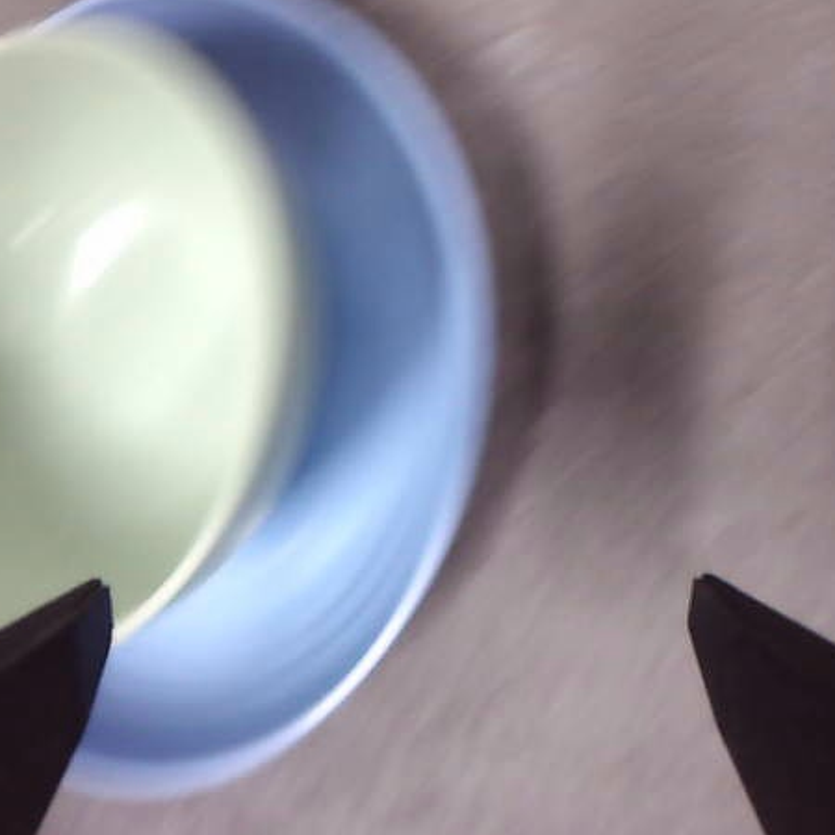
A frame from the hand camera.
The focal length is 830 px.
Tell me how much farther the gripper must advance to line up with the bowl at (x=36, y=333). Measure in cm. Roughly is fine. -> 13
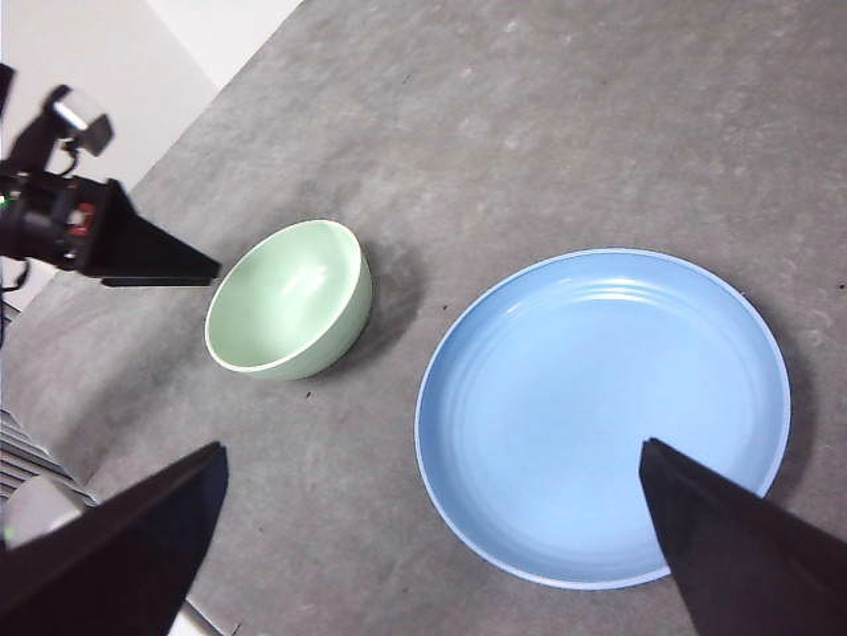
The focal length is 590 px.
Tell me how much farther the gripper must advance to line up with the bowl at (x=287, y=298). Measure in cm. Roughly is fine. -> 38
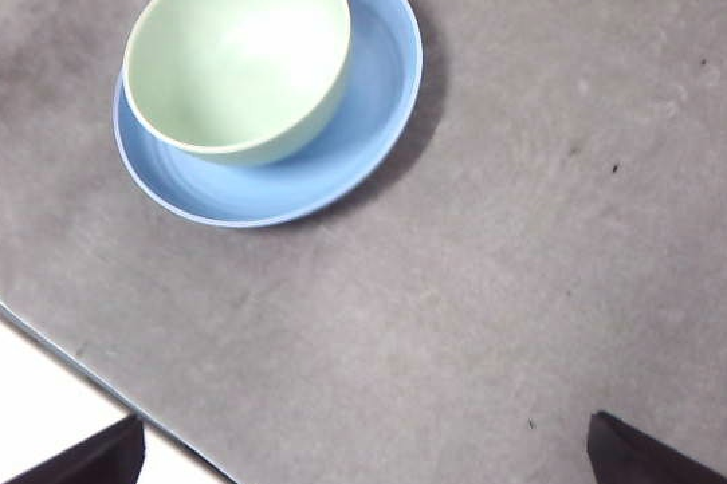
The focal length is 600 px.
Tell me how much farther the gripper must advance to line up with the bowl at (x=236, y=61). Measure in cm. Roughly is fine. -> 32
